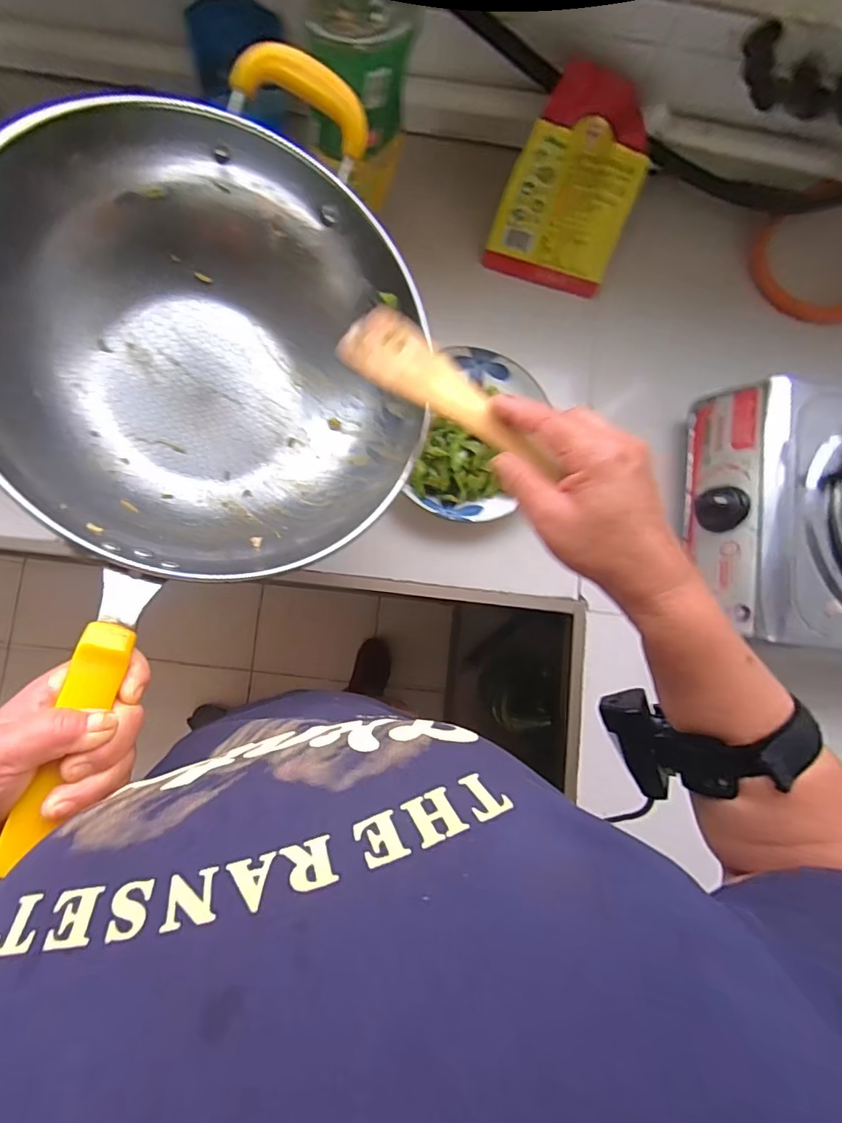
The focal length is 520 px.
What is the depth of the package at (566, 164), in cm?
59.9
